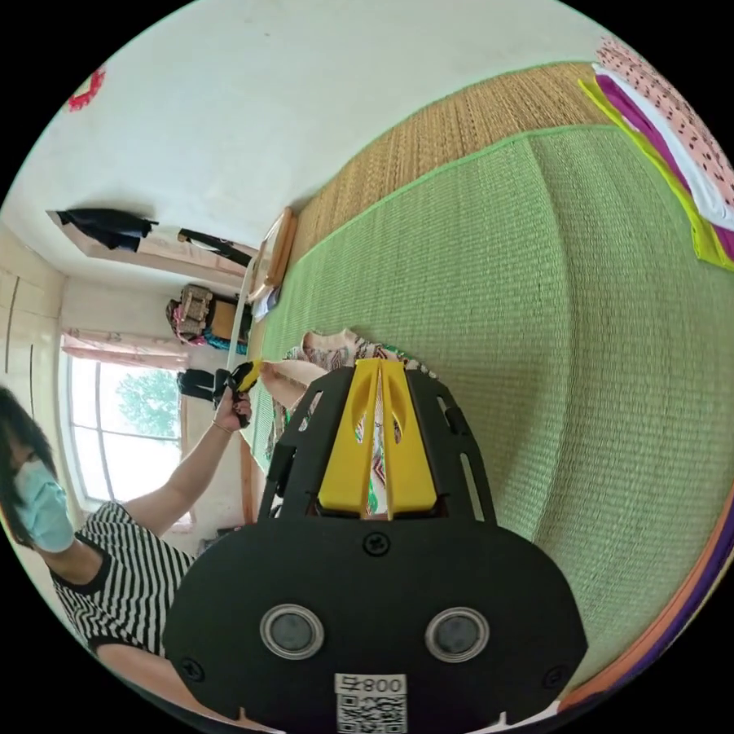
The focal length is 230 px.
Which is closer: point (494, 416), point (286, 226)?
point (494, 416)

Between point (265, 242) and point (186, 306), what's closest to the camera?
point (265, 242)

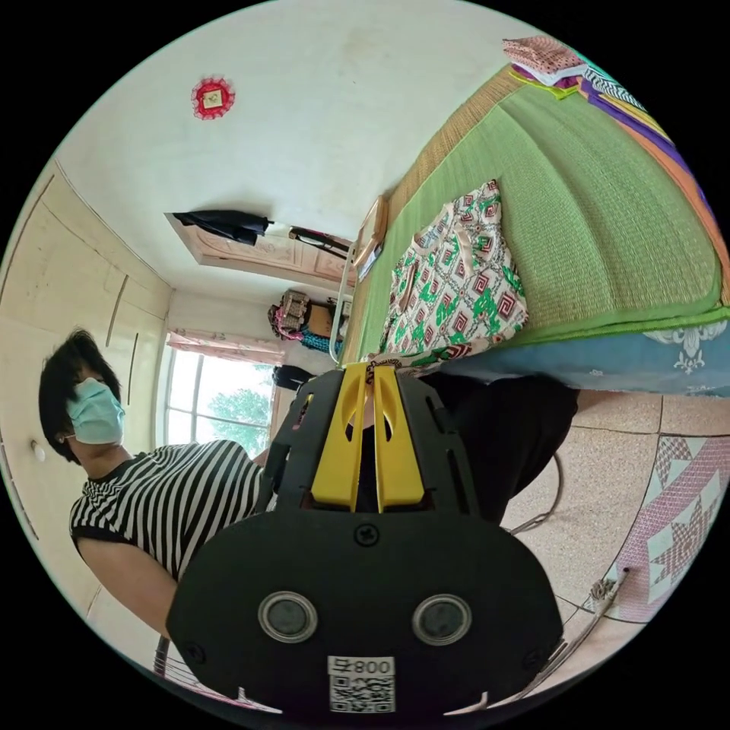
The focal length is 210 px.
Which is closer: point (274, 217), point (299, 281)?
point (274, 217)

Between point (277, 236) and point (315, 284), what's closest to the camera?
point (277, 236)

